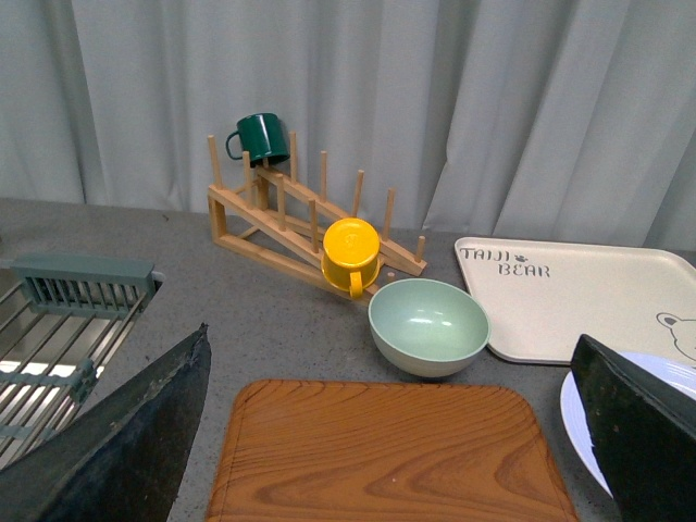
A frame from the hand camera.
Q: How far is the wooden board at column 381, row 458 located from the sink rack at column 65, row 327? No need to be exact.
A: approximately 49 centimetres
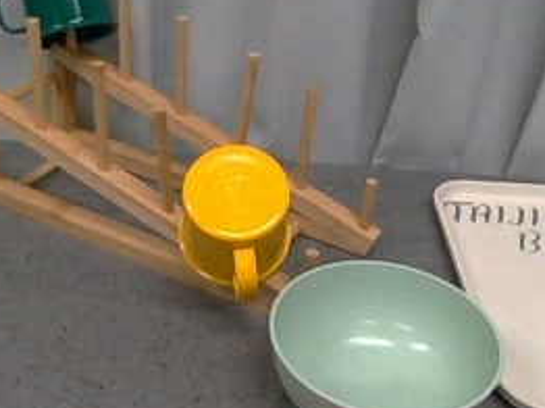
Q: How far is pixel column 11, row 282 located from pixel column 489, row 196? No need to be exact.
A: approximately 42 centimetres
